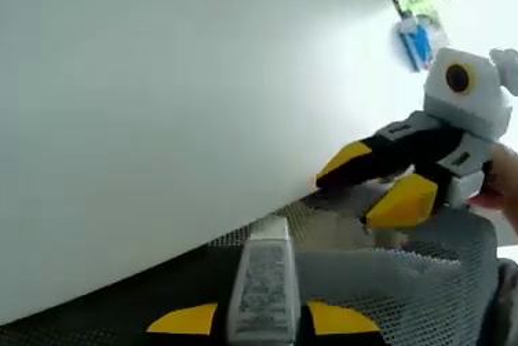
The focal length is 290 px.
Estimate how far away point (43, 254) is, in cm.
9.2
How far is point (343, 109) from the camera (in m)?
0.30
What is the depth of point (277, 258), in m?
0.13
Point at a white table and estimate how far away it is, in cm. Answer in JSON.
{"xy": [84, 62], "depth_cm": 11.4}
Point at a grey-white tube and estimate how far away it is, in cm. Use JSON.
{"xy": [266, 291], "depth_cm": 10.8}
